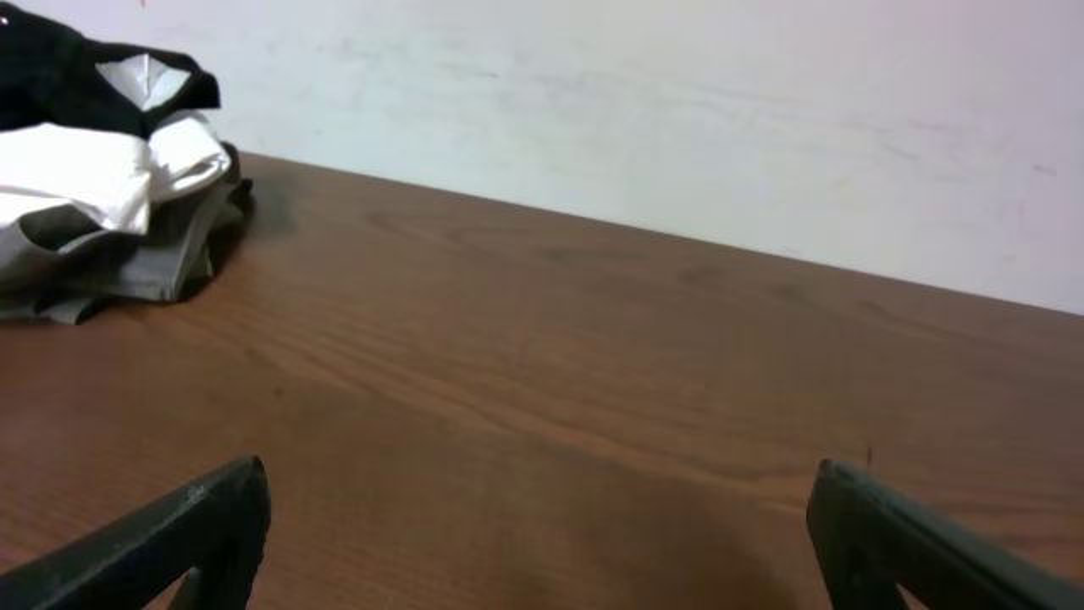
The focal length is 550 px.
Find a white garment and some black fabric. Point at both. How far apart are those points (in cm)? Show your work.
White garment: pixel (107, 171), depth ≈ 38.0 cm
Black fabric: pixel (55, 87), depth ≈ 39.4 cm
Gap in the image plane ≈ 8.1 cm
Depth gap = 39.4 - 38.0 = 1.4 cm
Distance = sqrt(gap in the image plane^2 + depth gap^2) = sqrt(8.1^2 + 1.4^2) = 8.2 cm
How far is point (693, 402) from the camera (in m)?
0.38
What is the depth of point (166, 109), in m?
0.47
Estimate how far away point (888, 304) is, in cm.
52.1
